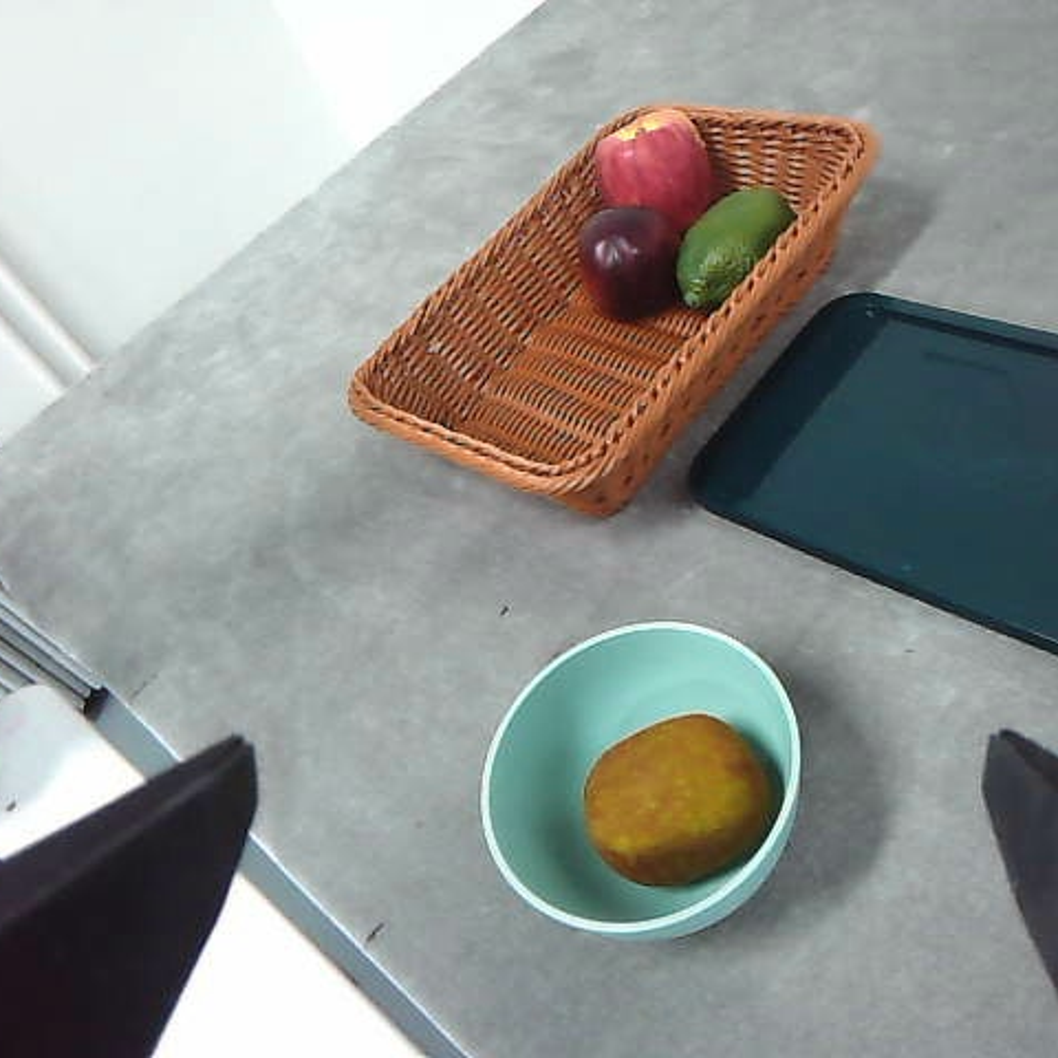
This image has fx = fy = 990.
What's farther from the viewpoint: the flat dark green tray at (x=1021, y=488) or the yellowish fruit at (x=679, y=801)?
the flat dark green tray
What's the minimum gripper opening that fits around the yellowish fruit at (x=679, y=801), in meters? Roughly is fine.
0.07 meters
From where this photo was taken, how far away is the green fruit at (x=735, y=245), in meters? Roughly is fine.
0.53 meters
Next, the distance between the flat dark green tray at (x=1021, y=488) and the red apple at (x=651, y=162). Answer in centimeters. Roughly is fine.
29 centimeters
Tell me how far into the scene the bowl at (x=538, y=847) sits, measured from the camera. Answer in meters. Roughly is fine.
0.38 meters
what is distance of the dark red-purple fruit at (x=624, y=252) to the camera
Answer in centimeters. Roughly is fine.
55 centimeters
